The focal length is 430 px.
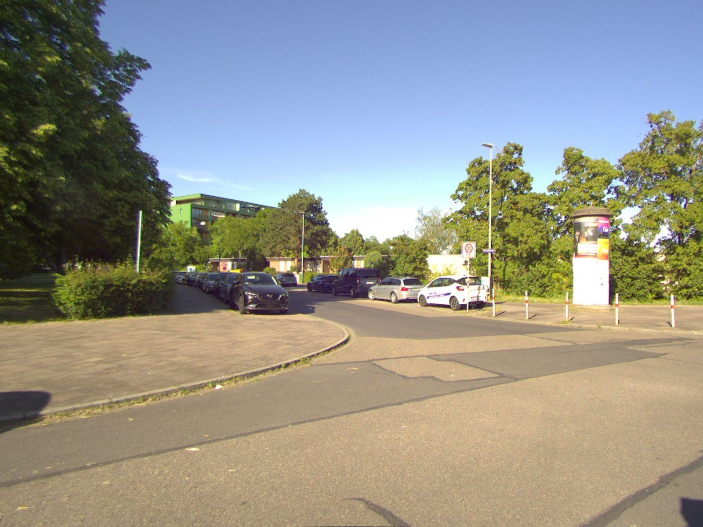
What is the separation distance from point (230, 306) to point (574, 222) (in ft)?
49.0

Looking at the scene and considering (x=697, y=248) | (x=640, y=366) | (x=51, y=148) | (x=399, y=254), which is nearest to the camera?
(x=640, y=366)

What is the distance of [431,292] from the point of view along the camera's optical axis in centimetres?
2074

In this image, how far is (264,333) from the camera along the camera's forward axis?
963cm

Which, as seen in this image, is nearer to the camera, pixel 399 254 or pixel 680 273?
pixel 680 273

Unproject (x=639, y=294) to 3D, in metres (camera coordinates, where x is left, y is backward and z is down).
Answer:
(-15.41, -22.92, 1.59)

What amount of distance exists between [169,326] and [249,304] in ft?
17.0

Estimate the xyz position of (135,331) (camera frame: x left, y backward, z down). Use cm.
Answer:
(473, -954, 143)

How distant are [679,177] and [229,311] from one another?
81.3 feet

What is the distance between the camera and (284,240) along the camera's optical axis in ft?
192

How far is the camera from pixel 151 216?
15.4 meters

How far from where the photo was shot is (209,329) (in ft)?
32.6

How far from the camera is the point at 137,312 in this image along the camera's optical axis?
43.2ft

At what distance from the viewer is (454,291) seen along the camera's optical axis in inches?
752

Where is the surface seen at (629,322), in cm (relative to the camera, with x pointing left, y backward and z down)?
(-825, -1271, 169)

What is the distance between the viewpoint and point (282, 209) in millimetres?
60941

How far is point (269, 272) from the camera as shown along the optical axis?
197ft

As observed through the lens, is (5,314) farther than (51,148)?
No

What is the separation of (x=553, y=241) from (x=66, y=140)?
78.2 feet

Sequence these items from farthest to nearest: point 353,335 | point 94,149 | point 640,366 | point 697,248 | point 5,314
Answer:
point 697,248, point 94,149, point 5,314, point 353,335, point 640,366

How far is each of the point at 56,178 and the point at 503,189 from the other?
22683 millimetres

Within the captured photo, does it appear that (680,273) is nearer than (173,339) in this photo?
No

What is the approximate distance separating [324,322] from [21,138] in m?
9.87
